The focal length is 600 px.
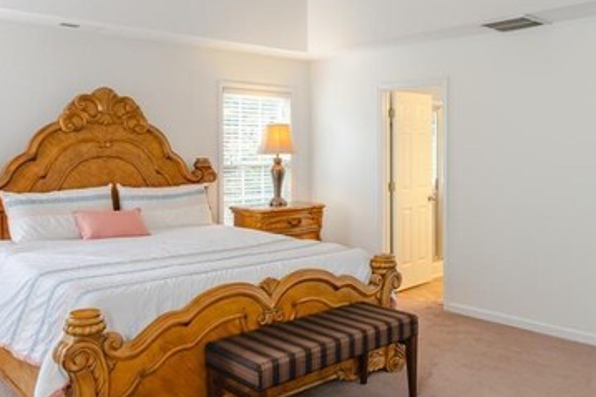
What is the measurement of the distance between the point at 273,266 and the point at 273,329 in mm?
340

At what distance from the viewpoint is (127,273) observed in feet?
9.57

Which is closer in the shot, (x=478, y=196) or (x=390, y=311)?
(x=390, y=311)

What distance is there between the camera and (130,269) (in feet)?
9.81

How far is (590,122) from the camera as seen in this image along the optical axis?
4.05 m

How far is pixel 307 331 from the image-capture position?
116 inches

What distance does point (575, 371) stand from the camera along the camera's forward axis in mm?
3669

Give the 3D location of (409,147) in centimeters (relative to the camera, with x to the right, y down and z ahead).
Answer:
(107, -50, 572)

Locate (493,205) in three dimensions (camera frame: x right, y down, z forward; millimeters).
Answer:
(1529, 47, 4675)

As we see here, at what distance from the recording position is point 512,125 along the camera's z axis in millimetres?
4499

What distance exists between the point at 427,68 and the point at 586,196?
1.68m

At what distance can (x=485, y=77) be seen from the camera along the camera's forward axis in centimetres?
462

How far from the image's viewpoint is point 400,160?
5.63 meters

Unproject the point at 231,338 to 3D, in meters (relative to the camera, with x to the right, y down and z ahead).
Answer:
(-0.31, 0.65, 2.85)

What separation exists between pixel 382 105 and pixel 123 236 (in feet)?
8.64

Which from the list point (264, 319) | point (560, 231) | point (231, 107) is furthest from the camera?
point (231, 107)

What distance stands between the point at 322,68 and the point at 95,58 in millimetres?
2271

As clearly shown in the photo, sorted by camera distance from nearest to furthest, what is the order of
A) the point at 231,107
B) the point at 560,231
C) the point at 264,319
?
the point at 264,319 → the point at 560,231 → the point at 231,107

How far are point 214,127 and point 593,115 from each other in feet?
10.00

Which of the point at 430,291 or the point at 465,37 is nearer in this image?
the point at 465,37

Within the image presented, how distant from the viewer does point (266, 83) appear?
5680 mm

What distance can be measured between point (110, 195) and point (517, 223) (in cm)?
303

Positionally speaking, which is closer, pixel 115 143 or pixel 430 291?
pixel 115 143
